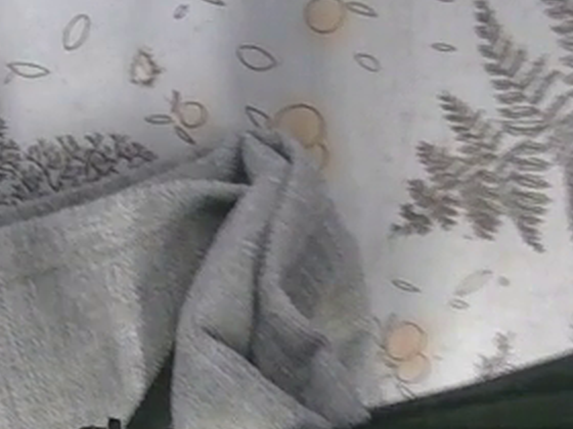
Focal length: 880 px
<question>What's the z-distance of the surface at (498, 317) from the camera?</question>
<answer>roughly 9.0 inches</answer>
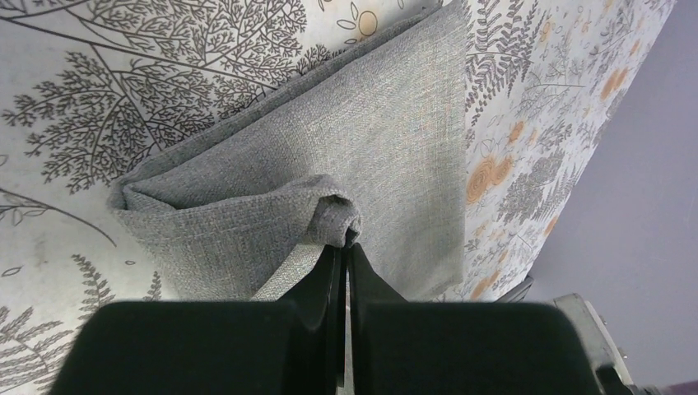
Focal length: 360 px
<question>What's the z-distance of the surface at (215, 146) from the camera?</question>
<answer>roughly 4.9 inches</answer>
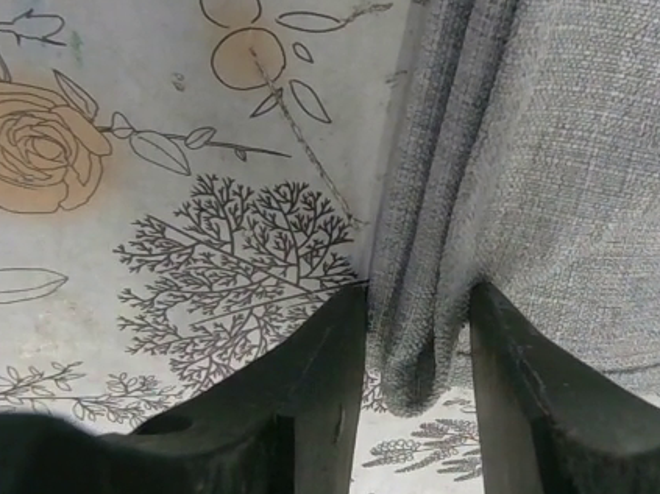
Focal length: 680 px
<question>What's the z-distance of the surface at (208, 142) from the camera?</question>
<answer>roughly 5.0 inches</answer>
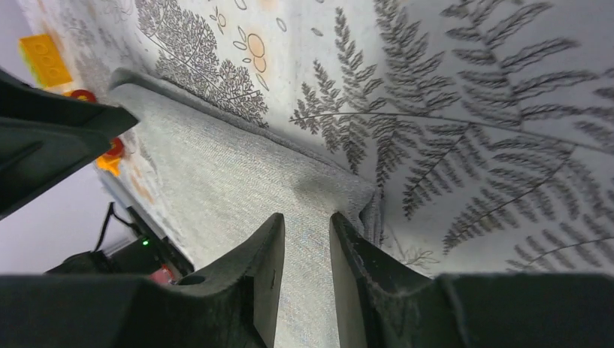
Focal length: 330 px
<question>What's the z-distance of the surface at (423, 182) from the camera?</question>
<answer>roughly 4.3 inches</answer>
